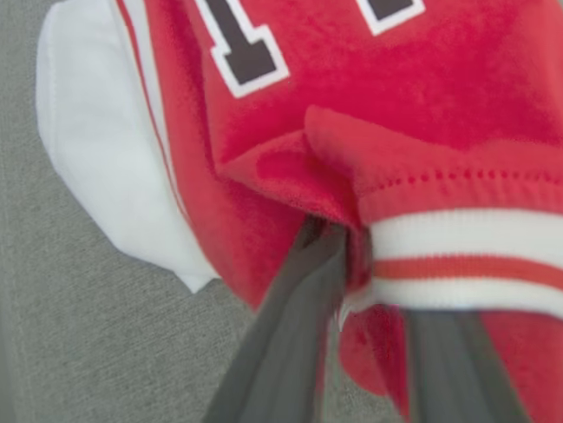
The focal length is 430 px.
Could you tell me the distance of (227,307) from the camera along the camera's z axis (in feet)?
0.553

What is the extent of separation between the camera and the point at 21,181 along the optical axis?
196 millimetres

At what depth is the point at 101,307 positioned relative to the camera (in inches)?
6.91

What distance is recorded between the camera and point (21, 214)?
0.191 metres

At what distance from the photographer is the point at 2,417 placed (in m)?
0.442

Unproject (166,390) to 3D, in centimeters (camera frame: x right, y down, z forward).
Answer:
(-3.9, 6.2, 16.4)

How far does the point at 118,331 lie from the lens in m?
0.172

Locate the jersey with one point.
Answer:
[396, 77]

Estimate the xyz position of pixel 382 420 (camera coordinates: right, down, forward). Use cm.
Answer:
(3.5, 7.1, 15.0)

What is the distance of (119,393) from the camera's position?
166 millimetres

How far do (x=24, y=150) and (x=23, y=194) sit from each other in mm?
20

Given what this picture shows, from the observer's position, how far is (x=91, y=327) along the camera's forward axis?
174 mm

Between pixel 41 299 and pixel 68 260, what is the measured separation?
0.017 m
